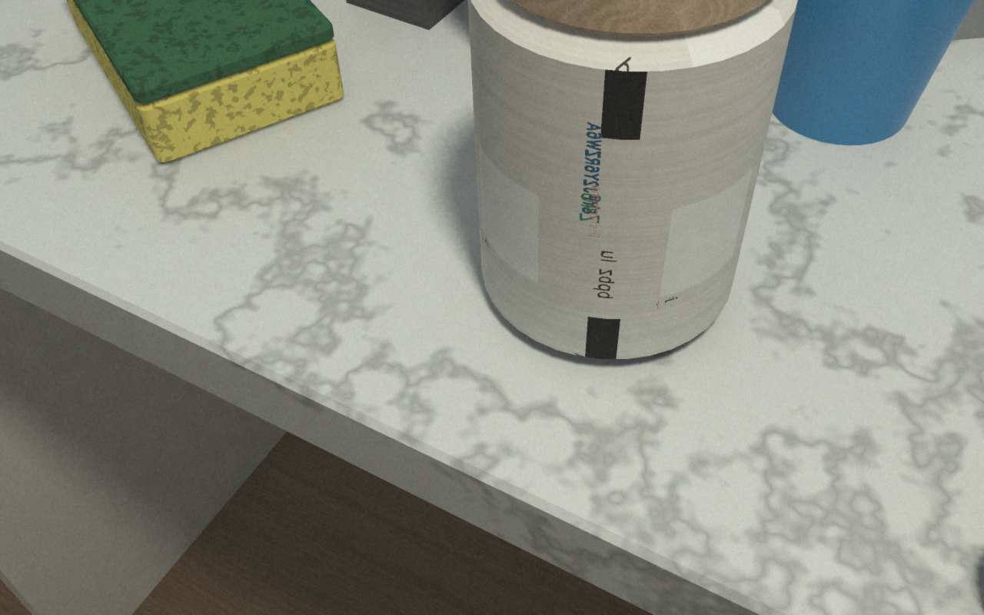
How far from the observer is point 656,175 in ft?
0.722

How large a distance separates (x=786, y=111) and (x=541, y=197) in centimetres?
14.9

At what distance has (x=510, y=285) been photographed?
0.267 metres

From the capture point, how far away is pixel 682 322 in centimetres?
26.4

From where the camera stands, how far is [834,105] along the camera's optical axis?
32.5cm

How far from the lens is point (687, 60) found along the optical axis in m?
0.199

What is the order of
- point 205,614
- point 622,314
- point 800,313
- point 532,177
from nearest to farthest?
point 532,177
point 622,314
point 800,313
point 205,614

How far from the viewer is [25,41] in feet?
1.305

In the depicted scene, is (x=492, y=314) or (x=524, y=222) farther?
(x=492, y=314)

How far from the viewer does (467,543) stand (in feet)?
3.162

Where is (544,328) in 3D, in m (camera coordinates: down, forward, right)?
(0.006, 0.268, 0.015)

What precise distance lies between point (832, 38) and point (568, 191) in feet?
0.436

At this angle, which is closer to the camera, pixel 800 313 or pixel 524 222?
pixel 524 222

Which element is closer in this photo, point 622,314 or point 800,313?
point 622,314

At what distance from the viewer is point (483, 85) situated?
0.229 m

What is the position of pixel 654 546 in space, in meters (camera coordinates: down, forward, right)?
(0.059, 0.237, 0.040)

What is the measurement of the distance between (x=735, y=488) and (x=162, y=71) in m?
0.228

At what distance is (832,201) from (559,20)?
6.20 inches

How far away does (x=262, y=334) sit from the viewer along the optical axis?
0.287 meters

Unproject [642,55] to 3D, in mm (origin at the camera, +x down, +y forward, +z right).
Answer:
(-52, 199, 31)

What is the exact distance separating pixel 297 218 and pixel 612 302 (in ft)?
0.399

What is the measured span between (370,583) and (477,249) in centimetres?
70.2

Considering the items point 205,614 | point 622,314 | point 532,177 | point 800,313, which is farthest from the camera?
point 205,614
